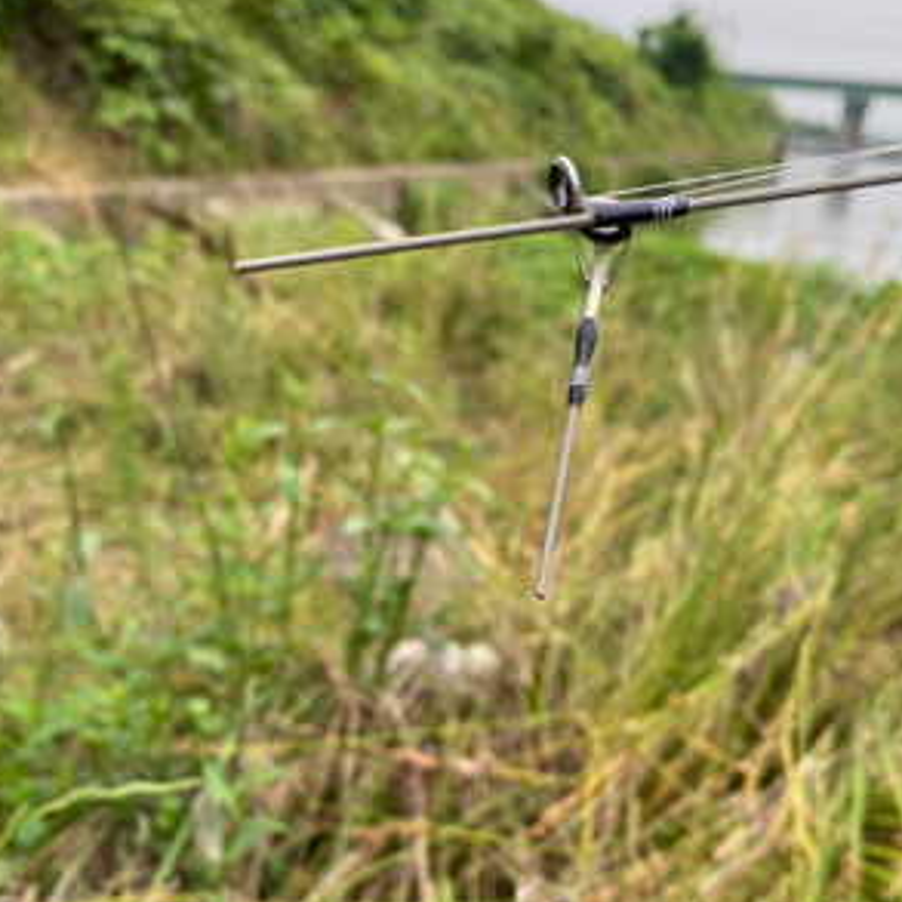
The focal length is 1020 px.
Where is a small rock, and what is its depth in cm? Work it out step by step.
Position in the image: (444, 666)
Edges: (386, 663), (500, 669)
Apparent span = sqrt((500 - 386)^2 + (669 - 663)^2) = 114 px
Real span: about 19.0 cm
Depth = focal length * real span / apparent span = 1020 * 19.0 / 114 = 170.0 cm
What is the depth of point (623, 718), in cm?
151.9
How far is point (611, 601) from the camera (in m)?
1.786
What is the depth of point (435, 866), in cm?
143.1
